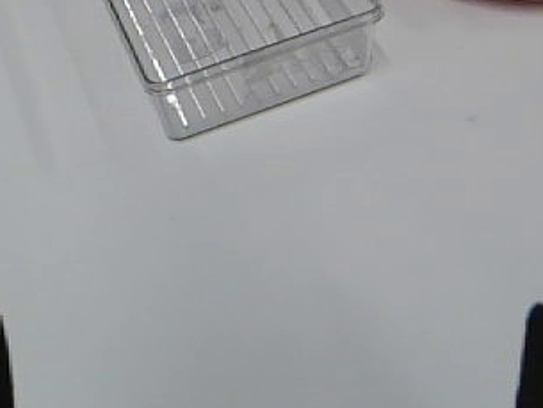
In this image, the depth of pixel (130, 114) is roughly 19.2 inches.
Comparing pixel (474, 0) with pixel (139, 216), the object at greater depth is pixel (474, 0).
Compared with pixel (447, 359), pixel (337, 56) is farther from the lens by 3.4 inches.
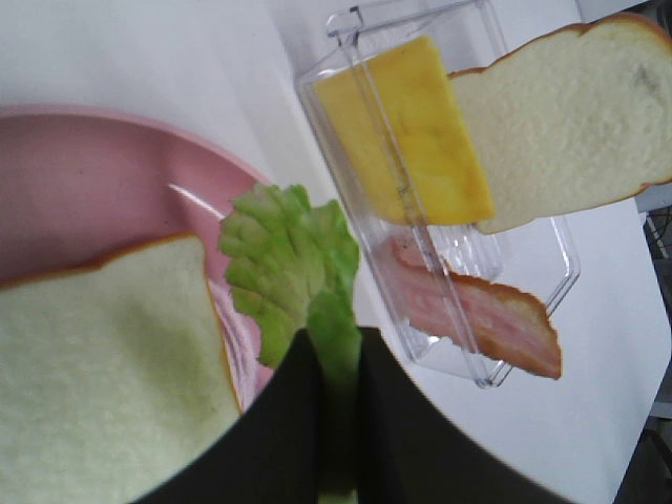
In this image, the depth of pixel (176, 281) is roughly 7.1 inches.
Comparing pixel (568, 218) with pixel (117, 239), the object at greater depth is pixel (568, 218).
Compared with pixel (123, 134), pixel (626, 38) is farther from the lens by 3.4 inches.
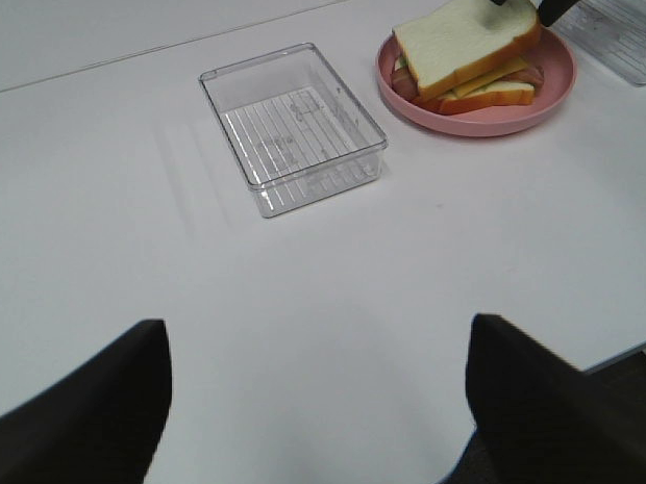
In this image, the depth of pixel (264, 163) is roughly 20.4 inches.
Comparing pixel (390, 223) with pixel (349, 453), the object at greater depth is pixel (390, 223).
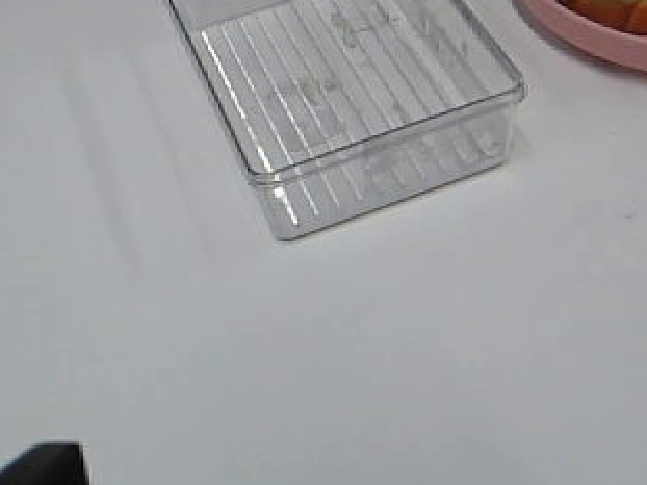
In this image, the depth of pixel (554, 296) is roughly 17.3 inches.
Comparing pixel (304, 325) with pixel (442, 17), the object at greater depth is pixel (442, 17).
